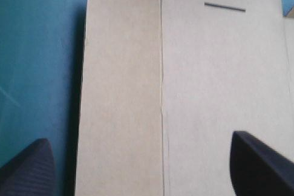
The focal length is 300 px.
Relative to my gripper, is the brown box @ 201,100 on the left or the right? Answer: Right
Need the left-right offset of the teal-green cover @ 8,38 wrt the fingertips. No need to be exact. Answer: Left by 12 centimetres
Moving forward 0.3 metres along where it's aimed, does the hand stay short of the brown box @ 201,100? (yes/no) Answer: No
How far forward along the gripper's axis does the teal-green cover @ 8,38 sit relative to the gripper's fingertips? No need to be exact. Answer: Approx. 18 centimetres
